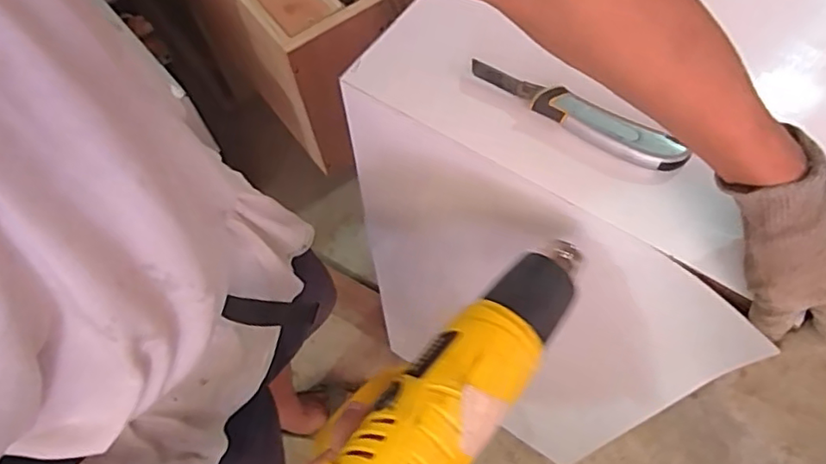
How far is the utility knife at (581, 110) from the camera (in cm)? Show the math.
Edges: (472, 68), (684, 164)
Actual size across the line of sight ~ 20.6 cm
Size in pixels = sqrt((684 - 472)**2 + (164 - 68)**2) = 233 px
Focal length ~ 590 px
Depth = focal length * actual size / size in pixels = 590 * 20.6 / 233 = 52.2 cm
